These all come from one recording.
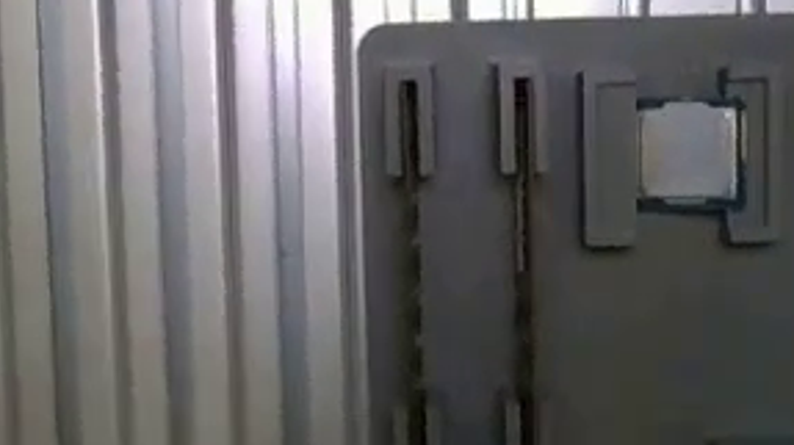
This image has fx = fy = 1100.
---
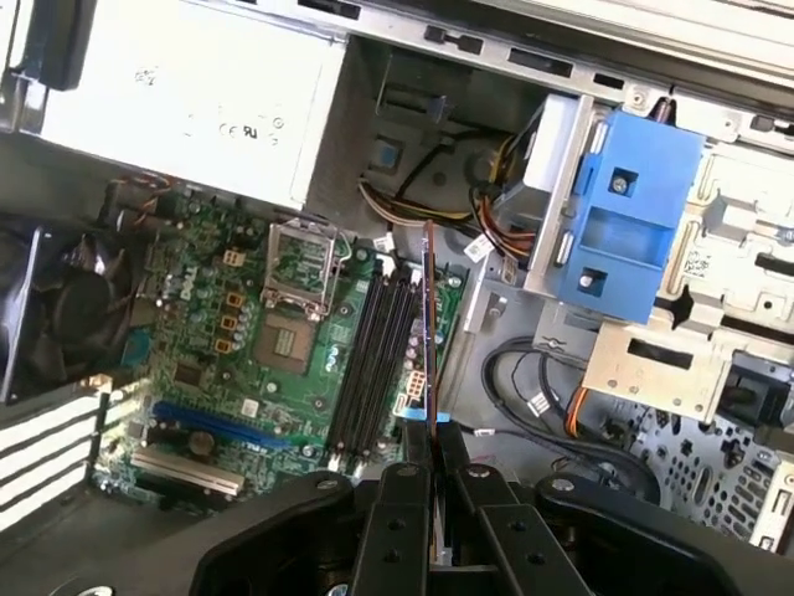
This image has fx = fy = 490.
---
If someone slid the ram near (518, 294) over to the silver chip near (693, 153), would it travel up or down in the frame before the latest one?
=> up
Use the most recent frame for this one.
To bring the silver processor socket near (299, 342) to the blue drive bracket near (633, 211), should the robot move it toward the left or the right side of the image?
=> right
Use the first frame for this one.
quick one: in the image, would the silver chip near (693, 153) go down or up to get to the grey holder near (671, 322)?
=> down
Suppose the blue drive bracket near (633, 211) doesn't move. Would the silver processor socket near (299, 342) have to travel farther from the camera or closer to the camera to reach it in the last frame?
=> closer
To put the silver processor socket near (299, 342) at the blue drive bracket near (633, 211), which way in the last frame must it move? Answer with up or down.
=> up
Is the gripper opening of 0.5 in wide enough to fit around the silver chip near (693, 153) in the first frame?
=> no
